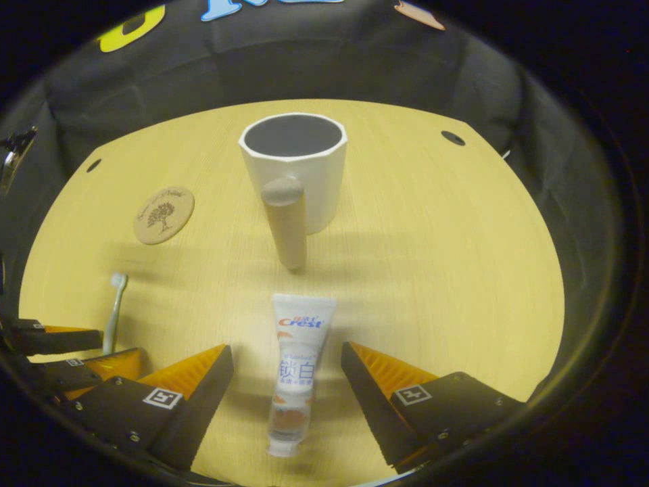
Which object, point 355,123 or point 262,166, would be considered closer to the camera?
point 262,166

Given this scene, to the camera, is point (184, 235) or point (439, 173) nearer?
point (184, 235)

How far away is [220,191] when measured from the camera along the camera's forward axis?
0.23 meters

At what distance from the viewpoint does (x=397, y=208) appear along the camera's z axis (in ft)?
0.73

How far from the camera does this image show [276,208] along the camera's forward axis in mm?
101

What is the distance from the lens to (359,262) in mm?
191

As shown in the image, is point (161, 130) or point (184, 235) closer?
point (184, 235)

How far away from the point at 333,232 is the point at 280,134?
0.11 metres

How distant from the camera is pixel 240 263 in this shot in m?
0.18

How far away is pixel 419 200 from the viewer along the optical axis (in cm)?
23.2

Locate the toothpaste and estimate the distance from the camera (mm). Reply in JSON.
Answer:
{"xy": [294, 365], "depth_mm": 129}

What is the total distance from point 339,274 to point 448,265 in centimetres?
11.4

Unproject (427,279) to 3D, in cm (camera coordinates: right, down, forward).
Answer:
(9.8, 3.6, 18.6)

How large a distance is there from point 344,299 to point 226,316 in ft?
0.33

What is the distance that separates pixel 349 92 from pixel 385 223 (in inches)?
17.97

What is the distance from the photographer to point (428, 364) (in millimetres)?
147

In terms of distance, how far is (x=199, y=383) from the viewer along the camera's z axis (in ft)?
0.25

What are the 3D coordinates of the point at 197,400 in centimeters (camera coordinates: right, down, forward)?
(-5.6, 8.6, 6.4)
